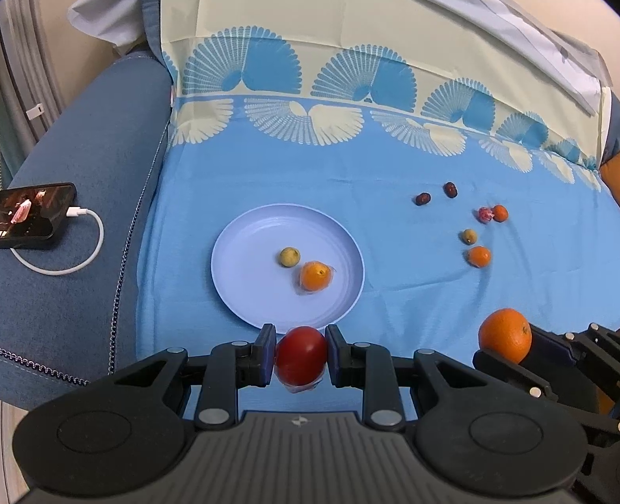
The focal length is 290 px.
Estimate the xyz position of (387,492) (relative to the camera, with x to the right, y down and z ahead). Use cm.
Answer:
(1.4, 4.1, 3.7)

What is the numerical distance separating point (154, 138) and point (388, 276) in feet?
1.486

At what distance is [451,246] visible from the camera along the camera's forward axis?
0.463 metres

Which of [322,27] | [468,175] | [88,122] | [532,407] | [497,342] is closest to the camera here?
[532,407]

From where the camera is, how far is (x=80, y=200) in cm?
24.3

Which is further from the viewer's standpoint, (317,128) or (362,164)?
(317,128)

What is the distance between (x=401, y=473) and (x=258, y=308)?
1.057 ft

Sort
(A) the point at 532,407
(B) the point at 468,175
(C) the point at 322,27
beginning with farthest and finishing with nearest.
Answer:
1. (B) the point at 468,175
2. (C) the point at 322,27
3. (A) the point at 532,407

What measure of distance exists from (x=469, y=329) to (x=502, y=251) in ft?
0.668

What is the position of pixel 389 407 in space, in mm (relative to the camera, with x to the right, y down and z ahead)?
(20, 38, 63)

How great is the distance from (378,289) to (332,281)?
6.6 centimetres

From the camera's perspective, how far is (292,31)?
19.74 inches

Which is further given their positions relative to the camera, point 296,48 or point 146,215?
point 296,48

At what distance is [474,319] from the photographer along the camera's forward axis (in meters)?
0.383

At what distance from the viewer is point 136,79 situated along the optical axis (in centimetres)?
41.4

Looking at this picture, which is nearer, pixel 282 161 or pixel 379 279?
pixel 379 279

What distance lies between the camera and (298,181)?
503 mm

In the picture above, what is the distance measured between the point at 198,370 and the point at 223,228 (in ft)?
1.149

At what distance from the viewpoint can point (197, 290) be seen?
1.161 ft

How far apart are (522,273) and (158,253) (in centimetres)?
62.2

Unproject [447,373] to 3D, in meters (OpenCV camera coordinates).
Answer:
(0.045, 0.039, 0.083)

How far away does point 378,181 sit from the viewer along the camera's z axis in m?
0.531

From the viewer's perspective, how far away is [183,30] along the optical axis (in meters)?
0.445
